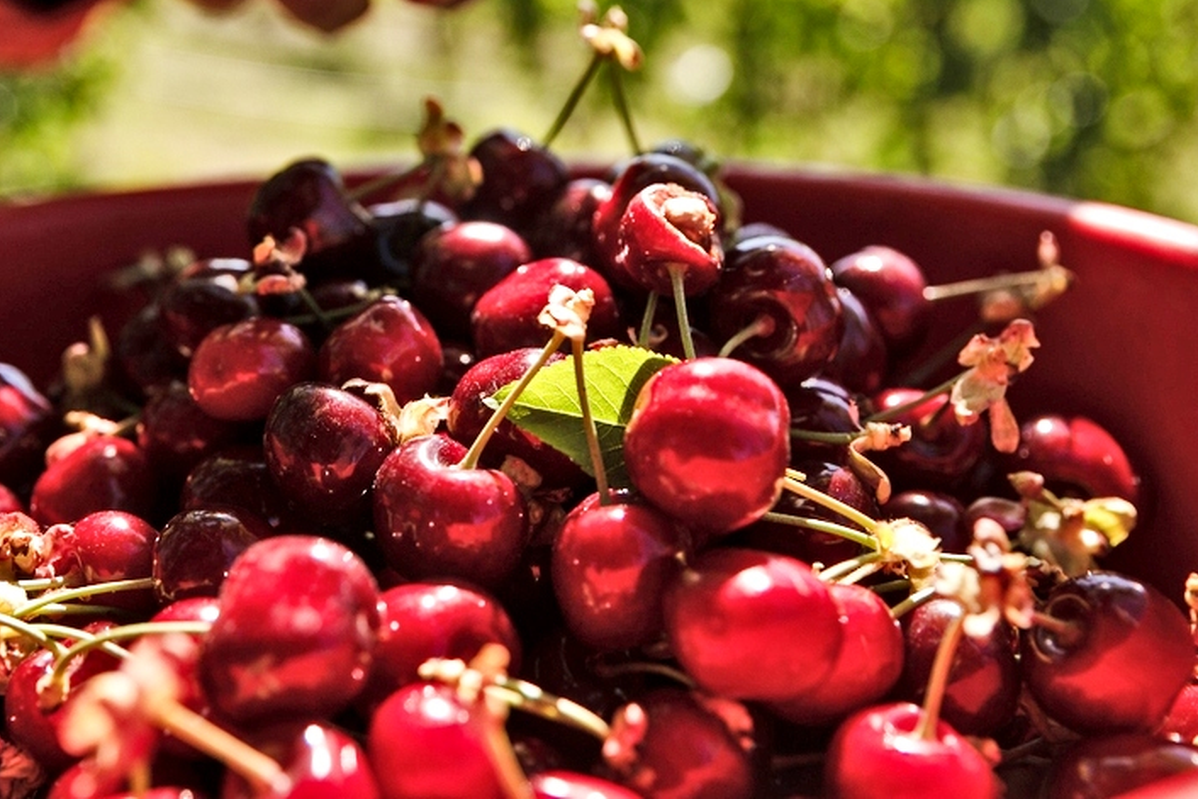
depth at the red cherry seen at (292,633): 24.8 centimeters
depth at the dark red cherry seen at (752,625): 25.5 centimeters
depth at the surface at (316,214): 36.1 centimeters
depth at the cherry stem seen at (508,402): 28.3 centimeters
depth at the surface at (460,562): 28.0 centimeters
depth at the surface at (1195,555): 32.5 centimeters
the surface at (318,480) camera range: 29.9 centimeters
